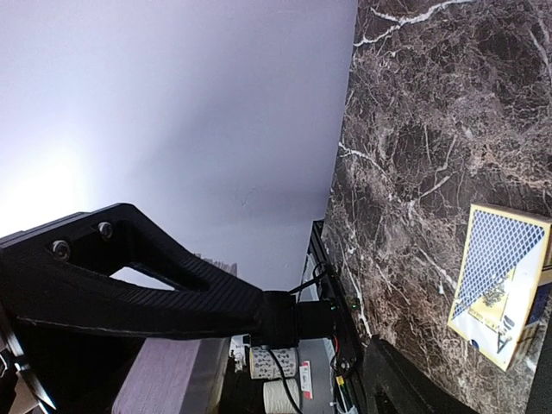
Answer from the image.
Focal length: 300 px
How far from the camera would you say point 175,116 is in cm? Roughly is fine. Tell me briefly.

The range from the camera to point 175,116 is 46 cm.

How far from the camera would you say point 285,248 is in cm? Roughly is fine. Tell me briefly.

The range from the camera to point 285,248 is 63 cm.

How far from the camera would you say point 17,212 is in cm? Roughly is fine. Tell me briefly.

The range from the camera to point 17,212 is 51 cm.

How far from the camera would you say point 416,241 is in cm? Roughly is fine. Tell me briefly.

The range from the camera to point 416,241 is 26 cm.

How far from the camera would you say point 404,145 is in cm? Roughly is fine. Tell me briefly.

The range from the camera to point 404,145 is 28 cm.

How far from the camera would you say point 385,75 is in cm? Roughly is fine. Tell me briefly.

The range from the camera to point 385,75 is 30 cm.

